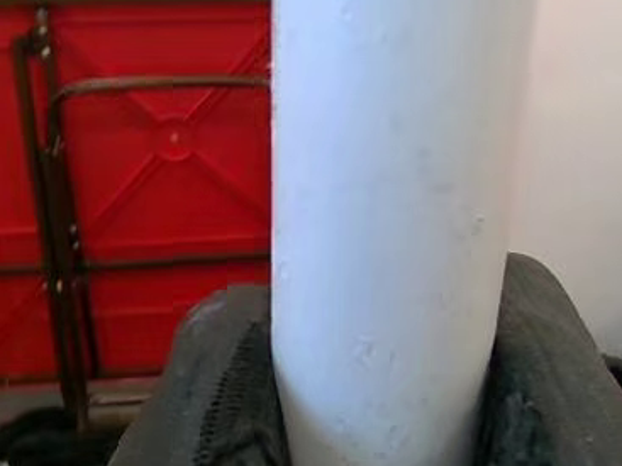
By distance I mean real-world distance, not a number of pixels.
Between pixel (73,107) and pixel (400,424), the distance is 99.4 centimeters.
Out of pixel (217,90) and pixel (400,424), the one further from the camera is pixel (217,90).
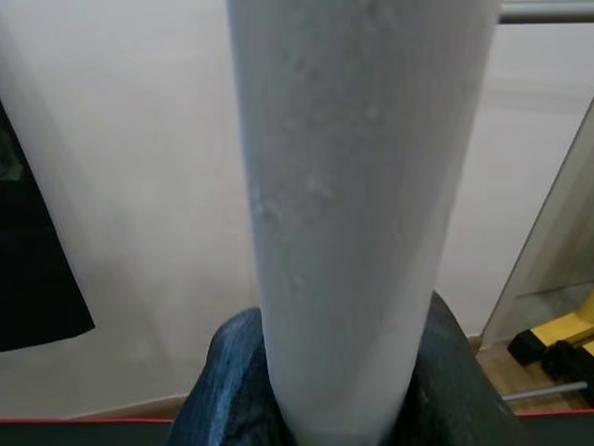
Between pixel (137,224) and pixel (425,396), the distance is 58.3 centimeters.
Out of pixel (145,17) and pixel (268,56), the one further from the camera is pixel (145,17).
